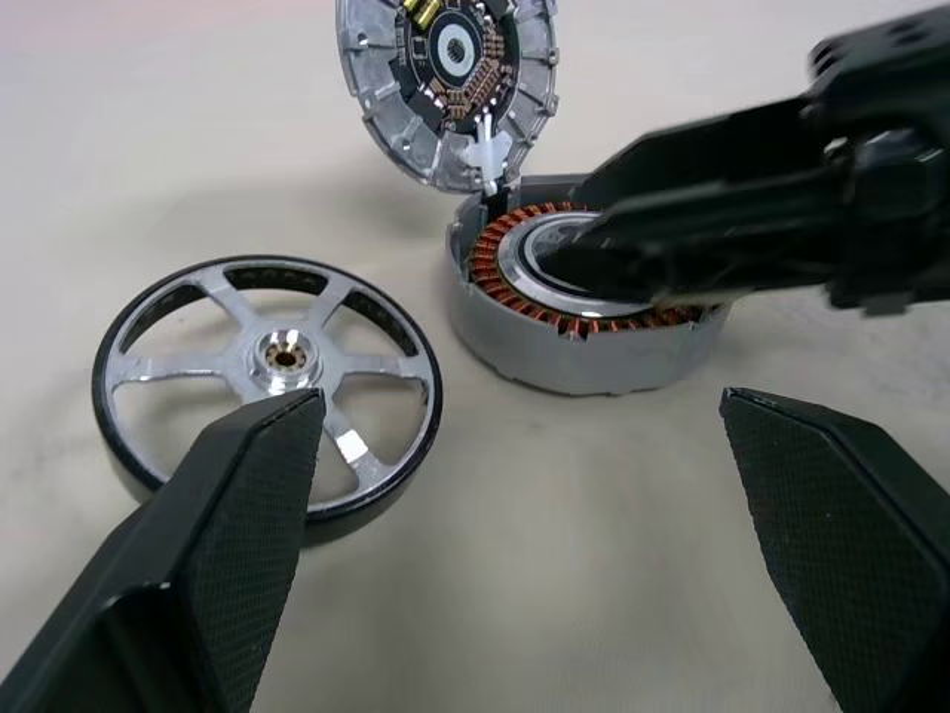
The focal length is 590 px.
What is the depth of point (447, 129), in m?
0.197
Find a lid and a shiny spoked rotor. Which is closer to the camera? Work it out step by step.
Lid: at (450, 77), depth ≈ 19.7 cm
Shiny spoked rotor: at (278, 355), depth ≈ 14.7 cm
Compare the depths: 14.7 < 19.7
Answer: shiny spoked rotor
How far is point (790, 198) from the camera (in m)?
0.128
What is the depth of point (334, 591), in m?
0.130
